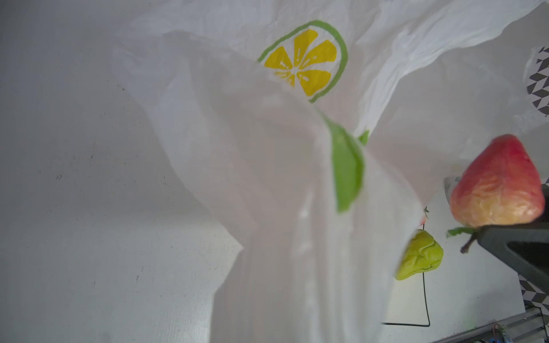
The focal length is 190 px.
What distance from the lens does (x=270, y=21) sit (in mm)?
149

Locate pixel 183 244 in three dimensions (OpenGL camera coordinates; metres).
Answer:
(-0.129, -0.079, -0.247)

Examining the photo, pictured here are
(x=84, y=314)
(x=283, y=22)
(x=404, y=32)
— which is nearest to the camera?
(x=404, y=32)

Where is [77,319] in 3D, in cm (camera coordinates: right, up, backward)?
(-21.4, -13.6, -19.8)

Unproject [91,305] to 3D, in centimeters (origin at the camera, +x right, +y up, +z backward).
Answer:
(-20.5, -12.5, -20.4)

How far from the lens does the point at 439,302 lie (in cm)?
39.4

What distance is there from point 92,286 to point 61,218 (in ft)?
0.25

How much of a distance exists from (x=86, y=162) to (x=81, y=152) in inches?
0.47

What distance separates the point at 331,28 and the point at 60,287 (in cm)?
33.7

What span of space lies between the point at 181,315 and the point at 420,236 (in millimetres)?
410

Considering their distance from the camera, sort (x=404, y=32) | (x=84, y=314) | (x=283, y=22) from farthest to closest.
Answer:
1. (x=84, y=314)
2. (x=283, y=22)
3. (x=404, y=32)

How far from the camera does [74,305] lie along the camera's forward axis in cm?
19.9

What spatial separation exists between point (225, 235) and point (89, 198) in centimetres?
15.9

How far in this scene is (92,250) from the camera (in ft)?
0.70

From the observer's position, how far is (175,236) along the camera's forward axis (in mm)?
245

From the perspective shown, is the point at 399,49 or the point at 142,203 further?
the point at 142,203

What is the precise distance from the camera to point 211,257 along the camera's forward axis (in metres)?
0.26

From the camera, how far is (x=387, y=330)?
1.096ft

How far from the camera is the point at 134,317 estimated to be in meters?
0.21

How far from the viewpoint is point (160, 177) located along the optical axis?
0.25m

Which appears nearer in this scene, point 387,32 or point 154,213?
point 387,32

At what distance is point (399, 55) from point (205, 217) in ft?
0.85

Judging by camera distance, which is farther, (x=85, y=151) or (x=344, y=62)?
(x=85, y=151)
